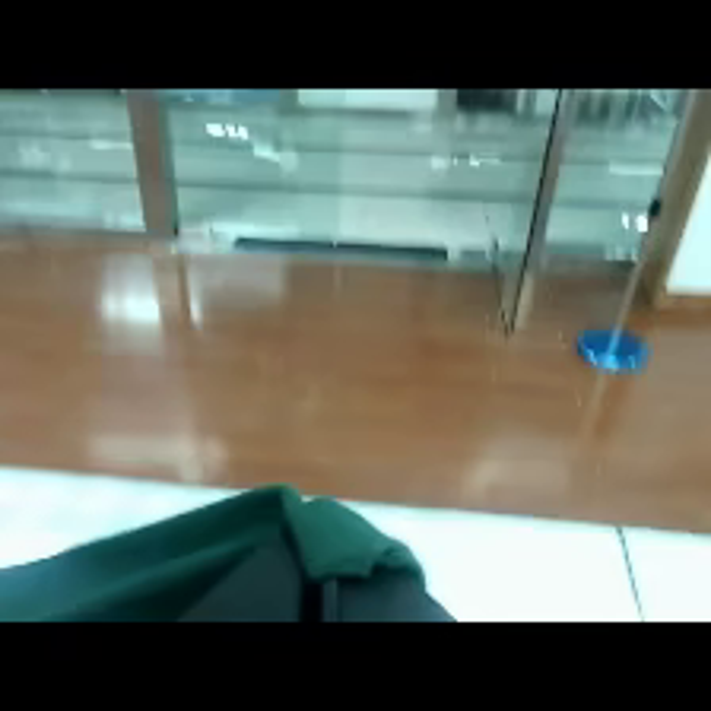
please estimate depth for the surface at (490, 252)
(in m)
1.55 meters

